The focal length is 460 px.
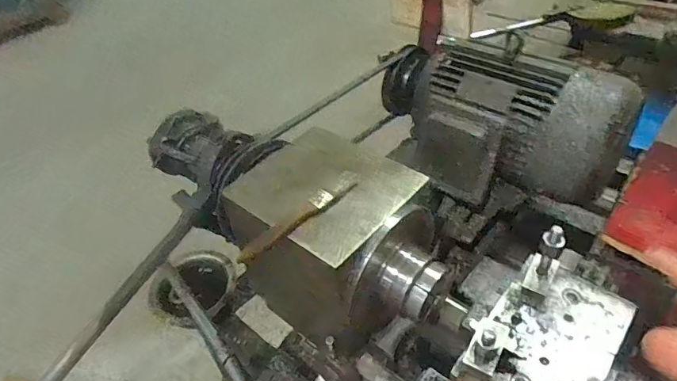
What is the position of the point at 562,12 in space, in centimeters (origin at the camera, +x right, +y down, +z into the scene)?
(58.5, -46.6, 120.9)

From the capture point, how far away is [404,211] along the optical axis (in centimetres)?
47.7

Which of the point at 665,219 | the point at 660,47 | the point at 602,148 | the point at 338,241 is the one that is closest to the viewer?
the point at 338,241

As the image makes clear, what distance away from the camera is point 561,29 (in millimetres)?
1273

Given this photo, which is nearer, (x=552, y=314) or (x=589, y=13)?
(x=552, y=314)

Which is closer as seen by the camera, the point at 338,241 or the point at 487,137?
the point at 338,241

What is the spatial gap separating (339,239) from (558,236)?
21.8cm

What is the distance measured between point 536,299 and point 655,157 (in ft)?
0.62

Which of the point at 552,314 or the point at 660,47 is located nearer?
the point at 552,314

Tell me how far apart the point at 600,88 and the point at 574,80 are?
35 mm

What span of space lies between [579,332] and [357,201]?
261mm

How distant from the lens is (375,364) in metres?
0.54

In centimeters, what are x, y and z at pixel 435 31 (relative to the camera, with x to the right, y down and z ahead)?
(20.7, -34.0, 98.6)

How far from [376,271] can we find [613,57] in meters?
1.08

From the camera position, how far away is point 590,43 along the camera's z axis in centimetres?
122.7

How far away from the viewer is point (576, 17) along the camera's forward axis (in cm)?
121.7

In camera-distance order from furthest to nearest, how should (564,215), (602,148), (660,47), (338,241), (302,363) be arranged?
(660,47), (564,215), (302,363), (602,148), (338,241)

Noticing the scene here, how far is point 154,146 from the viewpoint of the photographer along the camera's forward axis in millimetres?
667

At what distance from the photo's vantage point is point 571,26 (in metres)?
1.23

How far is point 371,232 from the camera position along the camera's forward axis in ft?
1.48

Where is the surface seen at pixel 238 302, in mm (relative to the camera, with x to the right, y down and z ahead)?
(-162, 181, 745)

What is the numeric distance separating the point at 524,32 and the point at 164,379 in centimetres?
150.0

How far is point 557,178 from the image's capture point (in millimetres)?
647
